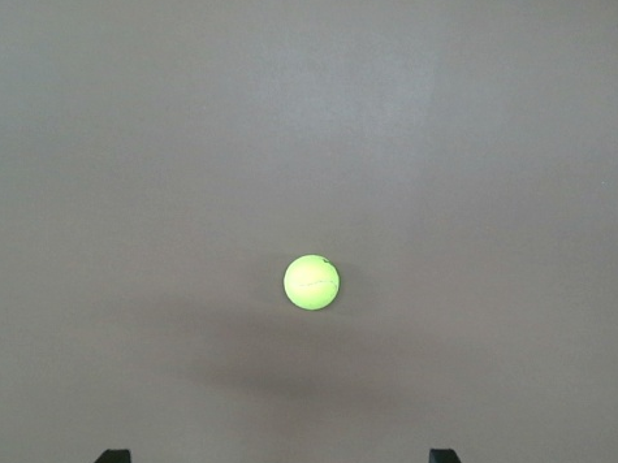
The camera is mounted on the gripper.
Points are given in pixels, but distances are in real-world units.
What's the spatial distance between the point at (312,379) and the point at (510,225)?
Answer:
0.316 meters
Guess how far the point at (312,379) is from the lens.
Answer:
0.649 meters
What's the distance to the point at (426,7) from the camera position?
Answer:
0.599 meters
